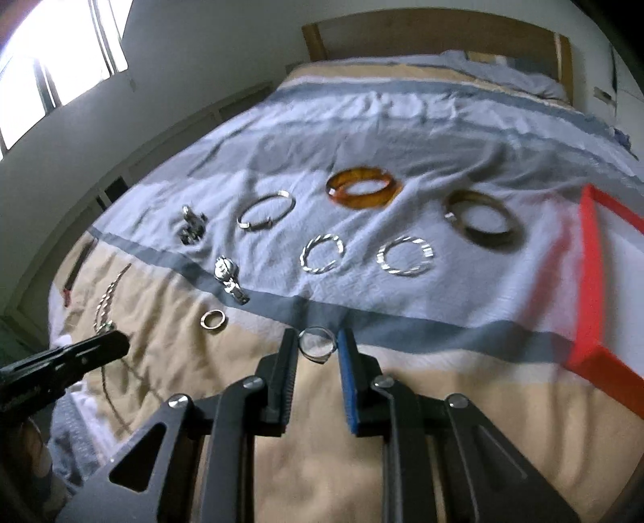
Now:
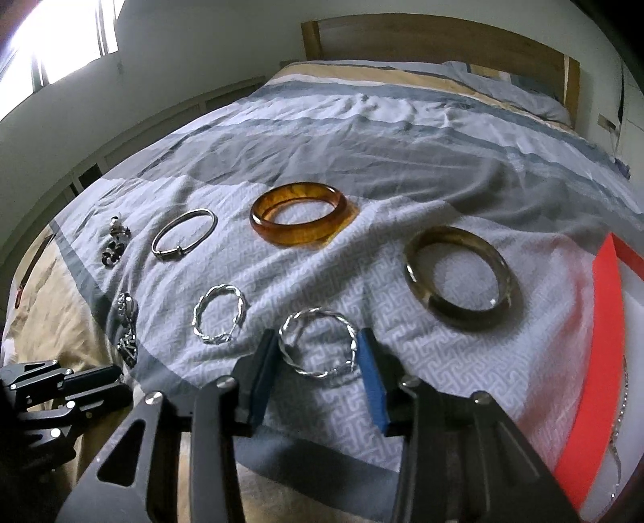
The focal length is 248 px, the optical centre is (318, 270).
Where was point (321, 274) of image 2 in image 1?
[392, 220]
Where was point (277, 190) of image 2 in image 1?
[340, 174]
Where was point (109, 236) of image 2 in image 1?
[183, 222]
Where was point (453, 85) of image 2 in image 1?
[454, 74]
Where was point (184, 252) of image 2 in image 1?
[273, 222]
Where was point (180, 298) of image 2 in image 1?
[285, 250]
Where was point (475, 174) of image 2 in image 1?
[481, 153]
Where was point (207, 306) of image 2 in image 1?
[310, 252]
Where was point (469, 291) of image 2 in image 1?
[488, 225]
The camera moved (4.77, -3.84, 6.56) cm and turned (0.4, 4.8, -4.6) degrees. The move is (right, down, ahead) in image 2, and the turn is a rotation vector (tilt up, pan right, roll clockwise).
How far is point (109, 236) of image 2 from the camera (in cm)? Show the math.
In image 1: (183, 222)
Lens distortion: too large to triangulate
Depth by eye ≈ 22.4 cm
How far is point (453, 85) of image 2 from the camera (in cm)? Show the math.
In image 1: (454, 74)
Lens distortion: too large to triangulate
Depth by eye ≈ 75.3 cm
